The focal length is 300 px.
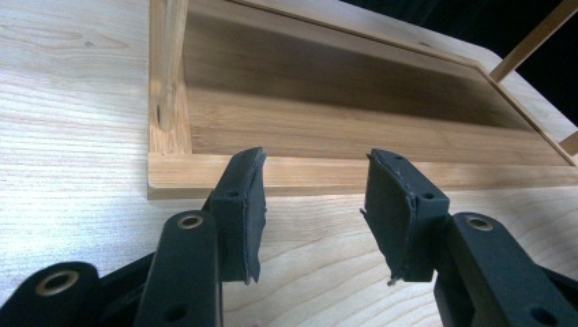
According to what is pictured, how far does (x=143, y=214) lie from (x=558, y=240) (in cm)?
31.1

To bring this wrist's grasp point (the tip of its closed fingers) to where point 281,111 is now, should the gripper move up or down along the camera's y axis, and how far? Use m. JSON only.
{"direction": "up", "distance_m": 0.044}

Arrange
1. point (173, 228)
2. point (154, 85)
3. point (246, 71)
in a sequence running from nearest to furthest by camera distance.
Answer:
point (173, 228), point (154, 85), point (246, 71)

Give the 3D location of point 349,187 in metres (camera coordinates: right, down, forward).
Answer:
(0.037, 0.014, 0.180)

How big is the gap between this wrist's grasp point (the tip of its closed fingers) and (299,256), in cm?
5.0

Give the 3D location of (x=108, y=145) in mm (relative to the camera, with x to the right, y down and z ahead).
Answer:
(-89, -9, 145)

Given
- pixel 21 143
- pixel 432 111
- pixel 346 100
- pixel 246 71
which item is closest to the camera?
pixel 21 143

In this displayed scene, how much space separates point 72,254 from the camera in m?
0.11

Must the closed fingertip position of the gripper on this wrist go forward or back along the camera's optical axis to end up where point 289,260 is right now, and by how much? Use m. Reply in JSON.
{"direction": "forward", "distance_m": 0.029}

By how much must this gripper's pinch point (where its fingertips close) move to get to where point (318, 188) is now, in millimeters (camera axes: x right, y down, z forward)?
(7, 7, 56)

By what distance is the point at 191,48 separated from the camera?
20.9cm

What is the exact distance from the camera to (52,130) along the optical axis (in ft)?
0.45

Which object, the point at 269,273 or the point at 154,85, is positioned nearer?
the point at 269,273

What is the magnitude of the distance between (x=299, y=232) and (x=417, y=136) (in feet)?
0.51

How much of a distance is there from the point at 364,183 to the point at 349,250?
44mm

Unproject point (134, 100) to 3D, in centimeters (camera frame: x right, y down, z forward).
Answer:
(-8.8, -3.6, 16.8)

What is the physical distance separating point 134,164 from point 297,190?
0.276 ft

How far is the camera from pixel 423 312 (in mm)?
152

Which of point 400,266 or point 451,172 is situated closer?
point 400,266

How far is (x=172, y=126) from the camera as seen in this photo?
6.04 inches

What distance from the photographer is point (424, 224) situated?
7.6 cm

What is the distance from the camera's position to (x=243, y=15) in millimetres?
268

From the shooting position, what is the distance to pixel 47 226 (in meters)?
0.11

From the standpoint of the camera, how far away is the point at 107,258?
0.12 metres

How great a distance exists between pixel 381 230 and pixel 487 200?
197 millimetres

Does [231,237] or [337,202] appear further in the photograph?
[337,202]

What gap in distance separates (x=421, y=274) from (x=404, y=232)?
14 mm
